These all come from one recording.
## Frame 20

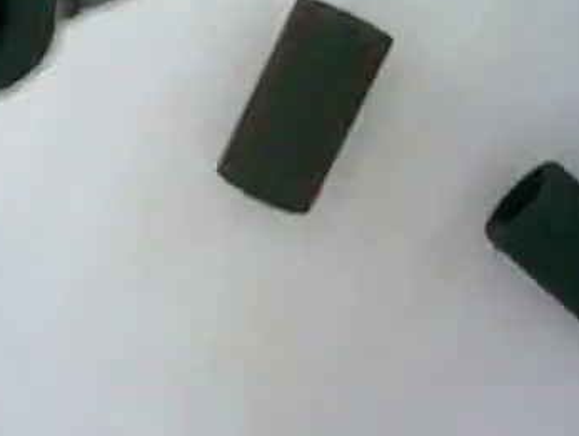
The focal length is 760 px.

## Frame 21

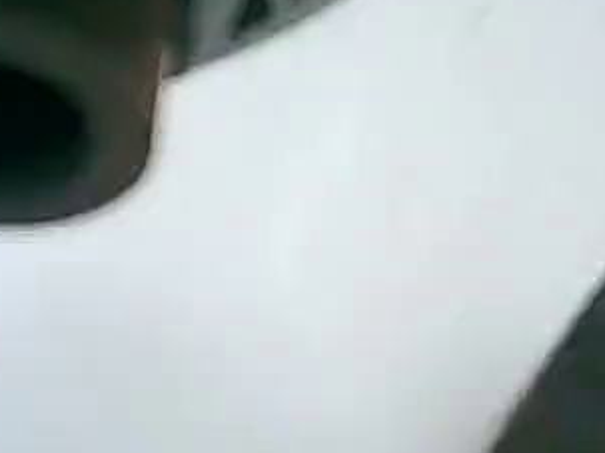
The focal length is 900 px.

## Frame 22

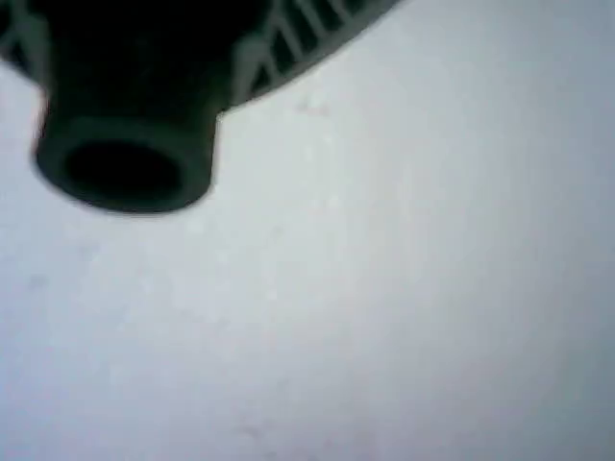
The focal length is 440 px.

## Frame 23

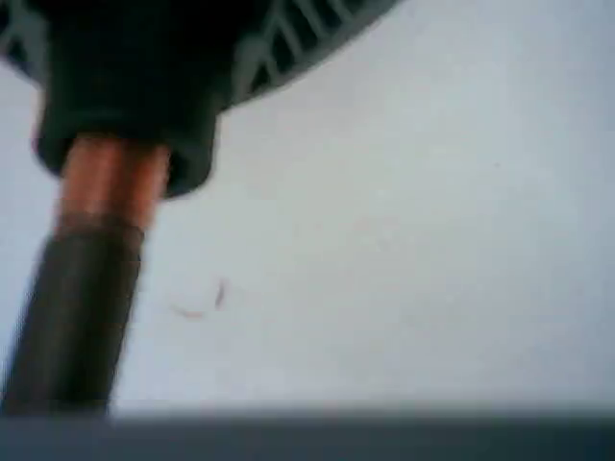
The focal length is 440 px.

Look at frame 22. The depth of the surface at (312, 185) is 24 cm.
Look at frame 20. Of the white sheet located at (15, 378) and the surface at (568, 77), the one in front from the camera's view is the white sheet located at (15, 378).
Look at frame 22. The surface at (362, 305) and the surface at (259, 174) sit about 10 cm from each other.
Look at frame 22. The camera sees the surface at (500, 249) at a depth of 24 cm.
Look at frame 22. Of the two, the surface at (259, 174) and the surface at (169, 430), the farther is the surface at (169, 430).
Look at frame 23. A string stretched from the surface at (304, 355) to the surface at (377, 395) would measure 4 cm.
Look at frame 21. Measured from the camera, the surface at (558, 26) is 15 cm away.
